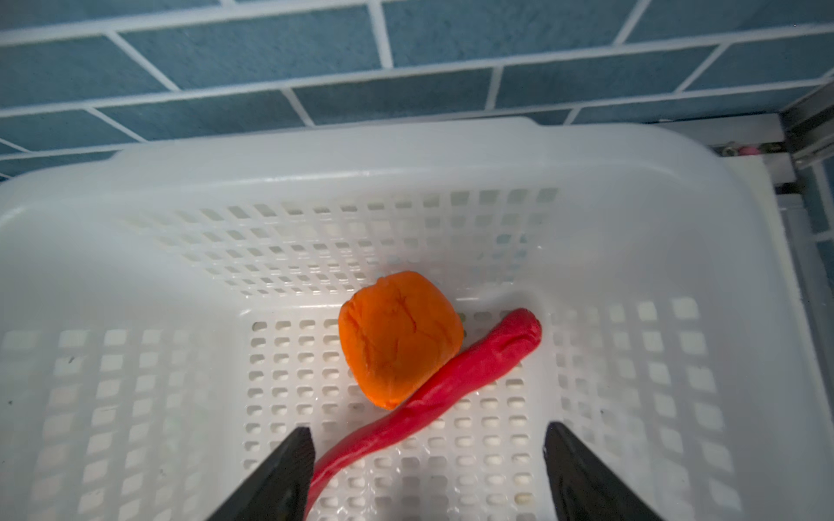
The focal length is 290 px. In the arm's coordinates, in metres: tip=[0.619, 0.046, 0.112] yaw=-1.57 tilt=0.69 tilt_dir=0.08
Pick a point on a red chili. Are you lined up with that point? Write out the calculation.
Red chili: at (451, 383)
Where the gripper would land if lowered straight down: (429, 403)
Offset right in the image ≈ 0.011 m
Offset up in the image ≈ 0.009 m
Image right, in the arm's axes = (cos(yaw), sin(yaw)) = (cos(-1.57), sin(-1.57)) = (0.001, -1.000)
Image up, in the arm's axes = (-sin(yaw), cos(yaw)) = (1.000, 0.001)
Move = offset right × image right + offset up × image up = 0.011 × (0.001, -1.000) + 0.009 × (1.000, 0.001) = (0.009, -0.011) m
Target = tip + move = (0.619, 0.046) + (0.009, -0.011) = (0.628, 0.035) m
Length of the move = √(0.009² + (-0.011)²) = 0.014 m
Lined up (within 0.02 m)? 0.014 < 0.02, so yes
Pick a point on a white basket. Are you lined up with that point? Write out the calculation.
White basket: at (361, 153)
Where the gripper would land if lowered straight down: (429, 403)
Offset right in the image ≈ -0.017 m
Offset up in the image ≈ 0.083 m
Image right, in the arm's axes = (cos(yaw), sin(yaw)) = (cos(-1.57), sin(-1.57)) = (0.001, -1.000)
Image up, in the arm's axes = (-sin(yaw), cos(yaw)) = (1.000, 0.001)
Move = offset right × image right + offset up × image up = -0.017 × (0.001, -1.000) + 0.083 × (1.000, 0.001) = (0.083, 0.017) m
Target = tip + move = (0.619, 0.046) + (0.083, 0.017) = (0.702, 0.063) m
Length of the move = √(0.083² + 0.017²) = 0.085 m
Lined up (within 0.02 m)? 0.085 ≥ 0.02, so no
